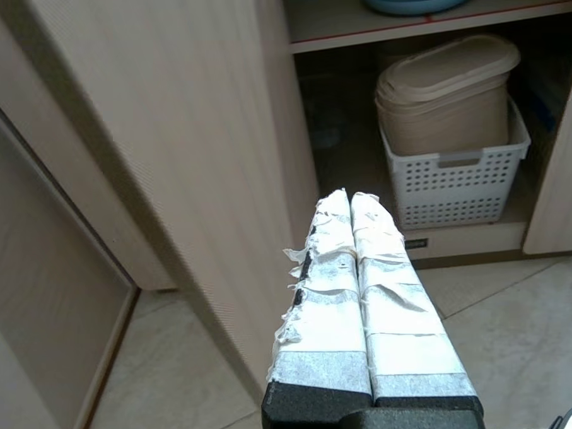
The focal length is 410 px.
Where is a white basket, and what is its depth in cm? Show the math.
Pixel: (450, 185)
Endpoints: (393, 186), (525, 155)
Apparent size = sqrt((525 - 393)**2 + (186 - 155)**2) = 136 px
Actual size ~ 24.8 cm
Depth = focal length * actual size / apparent size = 410 * 24.8 / 136 = 74.8 cm
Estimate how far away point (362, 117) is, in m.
1.177
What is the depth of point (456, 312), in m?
0.825
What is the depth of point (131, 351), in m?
0.856
